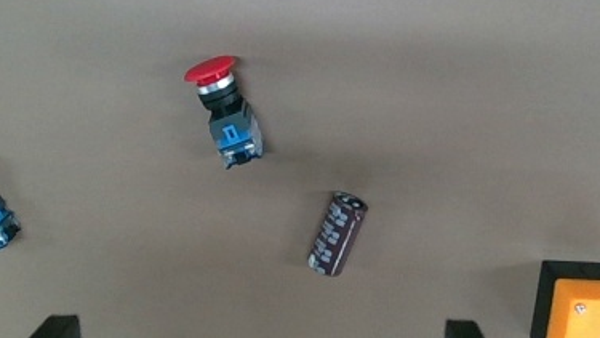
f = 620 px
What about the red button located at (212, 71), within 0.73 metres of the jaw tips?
Yep.

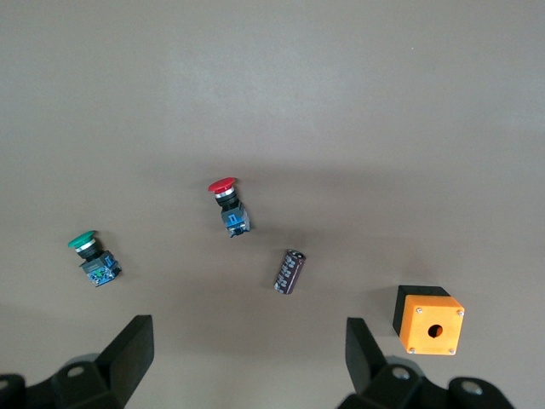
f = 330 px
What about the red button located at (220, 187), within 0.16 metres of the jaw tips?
Nope.

